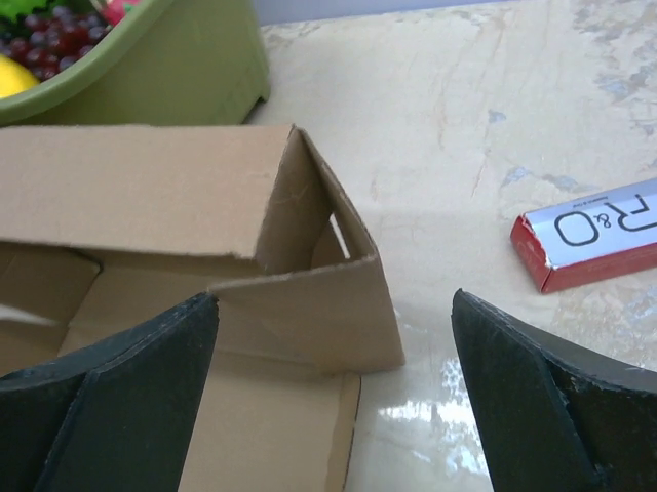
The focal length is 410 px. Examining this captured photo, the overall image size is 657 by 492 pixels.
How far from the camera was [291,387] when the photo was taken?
292 millimetres

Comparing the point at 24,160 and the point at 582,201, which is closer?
the point at 24,160

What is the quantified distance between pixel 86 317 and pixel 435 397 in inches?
11.77

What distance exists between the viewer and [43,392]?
0.202 ft

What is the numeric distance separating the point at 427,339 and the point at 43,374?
0.826ft

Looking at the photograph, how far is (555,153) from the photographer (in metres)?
0.346

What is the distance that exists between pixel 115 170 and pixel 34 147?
0.053 meters

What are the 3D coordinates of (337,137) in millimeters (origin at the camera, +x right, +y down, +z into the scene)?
(1, -113, 400)

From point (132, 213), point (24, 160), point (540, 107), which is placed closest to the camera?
point (132, 213)

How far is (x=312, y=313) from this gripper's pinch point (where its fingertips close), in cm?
2.6

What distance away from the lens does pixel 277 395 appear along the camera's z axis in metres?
0.291

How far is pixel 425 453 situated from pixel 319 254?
6.25 inches

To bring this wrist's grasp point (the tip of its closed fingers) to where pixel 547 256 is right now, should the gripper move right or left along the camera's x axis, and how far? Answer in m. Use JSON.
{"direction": "right", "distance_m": 0.140}

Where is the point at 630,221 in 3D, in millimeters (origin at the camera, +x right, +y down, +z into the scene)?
(193, -20, 262)

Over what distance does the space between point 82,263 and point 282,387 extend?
8.49 inches

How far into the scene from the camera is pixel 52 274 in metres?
0.332

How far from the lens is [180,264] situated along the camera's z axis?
35.3 centimetres

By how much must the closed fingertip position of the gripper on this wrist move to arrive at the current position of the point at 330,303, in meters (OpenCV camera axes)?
(-0.001, 0.003, 0.015)

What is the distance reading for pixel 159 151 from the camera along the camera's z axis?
0.526 ft

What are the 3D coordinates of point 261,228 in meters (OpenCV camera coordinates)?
(-0.025, -0.008, 0.132)

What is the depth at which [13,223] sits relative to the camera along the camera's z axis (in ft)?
0.506

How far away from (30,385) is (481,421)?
0.364ft

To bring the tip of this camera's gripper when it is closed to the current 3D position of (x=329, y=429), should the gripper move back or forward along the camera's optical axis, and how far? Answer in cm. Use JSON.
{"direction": "forward", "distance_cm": 12.5}

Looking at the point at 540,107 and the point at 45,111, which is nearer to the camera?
the point at 45,111

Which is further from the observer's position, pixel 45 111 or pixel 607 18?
pixel 607 18

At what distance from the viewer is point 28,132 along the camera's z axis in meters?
0.185

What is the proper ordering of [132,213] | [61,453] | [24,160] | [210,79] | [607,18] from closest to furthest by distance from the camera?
[61,453] < [132,213] < [24,160] < [210,79] < [607,18]
